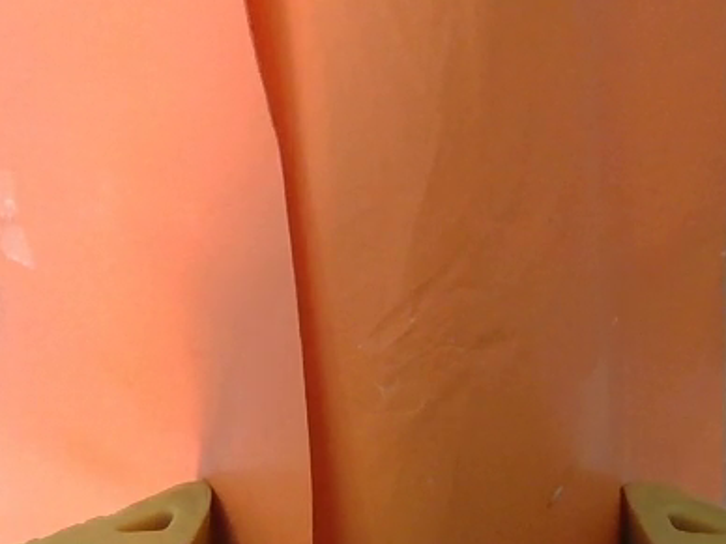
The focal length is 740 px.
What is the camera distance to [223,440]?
0.266 feet

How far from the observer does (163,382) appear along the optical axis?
0.090 metres

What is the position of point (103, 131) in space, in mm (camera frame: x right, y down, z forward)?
(-31, -17, 91)

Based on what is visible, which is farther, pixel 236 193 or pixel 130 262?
pixel 130 262

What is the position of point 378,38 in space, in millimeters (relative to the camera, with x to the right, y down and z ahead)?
(1, -18, 58)

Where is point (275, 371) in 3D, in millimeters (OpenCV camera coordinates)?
(-8, 9, 71)

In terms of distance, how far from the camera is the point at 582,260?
0.222 ft

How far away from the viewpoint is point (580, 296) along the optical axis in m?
0.068

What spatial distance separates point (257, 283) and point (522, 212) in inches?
1.01

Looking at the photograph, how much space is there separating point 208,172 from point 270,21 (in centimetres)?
1.8

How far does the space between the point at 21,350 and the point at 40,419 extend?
0.012 metres

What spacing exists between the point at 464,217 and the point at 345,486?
0.027 meters

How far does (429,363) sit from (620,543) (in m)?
0.038

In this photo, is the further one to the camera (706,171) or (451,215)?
(706,171)

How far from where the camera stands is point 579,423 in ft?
0.231

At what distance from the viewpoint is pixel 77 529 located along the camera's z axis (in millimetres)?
82

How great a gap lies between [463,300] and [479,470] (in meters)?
0.016

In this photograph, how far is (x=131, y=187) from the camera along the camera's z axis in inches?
3.45

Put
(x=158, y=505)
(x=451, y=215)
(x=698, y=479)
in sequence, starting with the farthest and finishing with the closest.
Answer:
(x=698, y=479) → (x=158, y=505) → (x=451, y=215)

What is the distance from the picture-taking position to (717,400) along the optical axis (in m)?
0.110

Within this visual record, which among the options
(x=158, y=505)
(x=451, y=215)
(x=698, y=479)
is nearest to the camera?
(x=451, y=215)

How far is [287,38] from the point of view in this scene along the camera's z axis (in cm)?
6.1
